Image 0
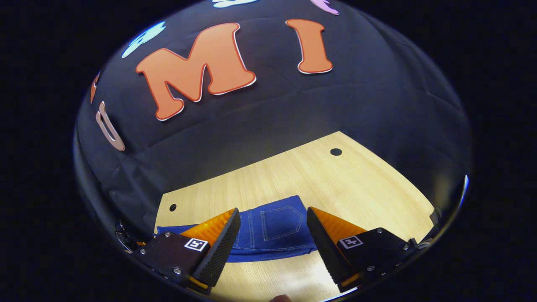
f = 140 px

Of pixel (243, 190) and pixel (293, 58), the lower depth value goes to pixel (293, 58).
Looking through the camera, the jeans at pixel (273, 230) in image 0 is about 30 cm away.
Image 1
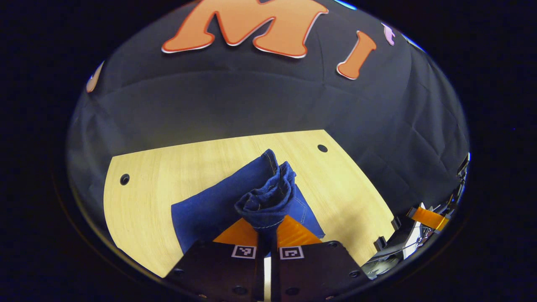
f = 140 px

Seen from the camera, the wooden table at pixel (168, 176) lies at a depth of 34 cm.
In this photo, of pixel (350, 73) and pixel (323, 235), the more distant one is pixel (350, 73).
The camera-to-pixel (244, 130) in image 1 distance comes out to 53 cm.
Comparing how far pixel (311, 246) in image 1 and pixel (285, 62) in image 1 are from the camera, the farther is pixel (285, 62) in image 1.
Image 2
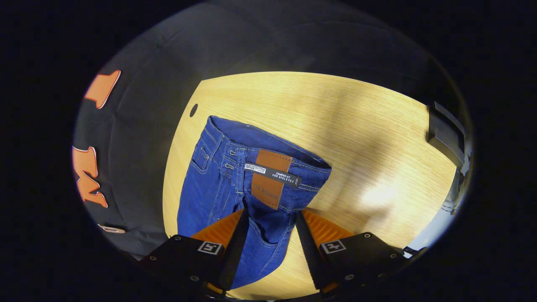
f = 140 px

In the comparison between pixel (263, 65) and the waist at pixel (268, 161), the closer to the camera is the waist at pixel (268, 161).
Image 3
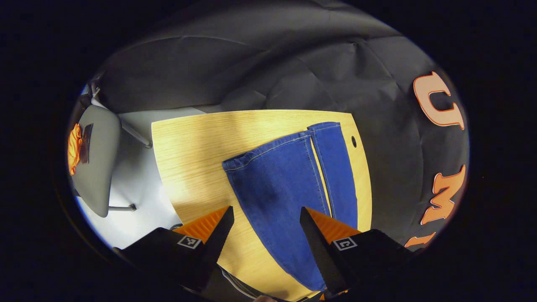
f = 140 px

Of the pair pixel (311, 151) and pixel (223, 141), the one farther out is pixel (311, 151).
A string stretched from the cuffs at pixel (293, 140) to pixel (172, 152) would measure 22 cm.
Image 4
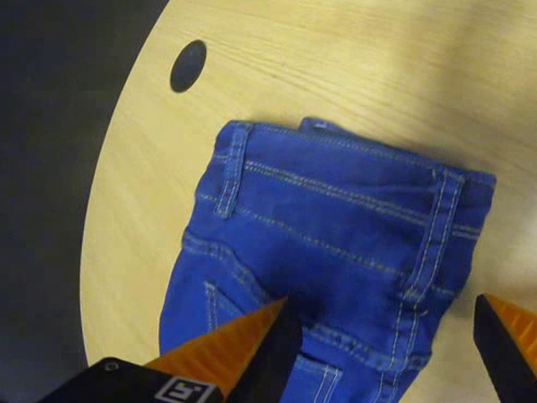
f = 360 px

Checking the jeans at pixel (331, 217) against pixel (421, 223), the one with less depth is pixel (421, 223).
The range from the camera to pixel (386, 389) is 14 cm.
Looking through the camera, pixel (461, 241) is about 13 cm away.
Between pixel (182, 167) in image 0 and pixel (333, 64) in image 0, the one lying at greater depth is pixel (182, 167) in image 0.
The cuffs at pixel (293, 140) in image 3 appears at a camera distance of 27 cm.
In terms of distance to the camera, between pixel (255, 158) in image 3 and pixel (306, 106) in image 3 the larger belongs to pixel (306, 106) in image 3.
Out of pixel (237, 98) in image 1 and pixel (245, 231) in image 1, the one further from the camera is pixel (237, 98) in image 1.
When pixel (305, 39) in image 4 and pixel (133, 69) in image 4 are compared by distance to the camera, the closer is pixel (305, 39) in image 4.
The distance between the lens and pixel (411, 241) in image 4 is 14 cm.
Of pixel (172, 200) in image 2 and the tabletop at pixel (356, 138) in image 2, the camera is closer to the tabletop at pixel (356, 138) in image 2.
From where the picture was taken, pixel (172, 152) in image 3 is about 14 cm away.
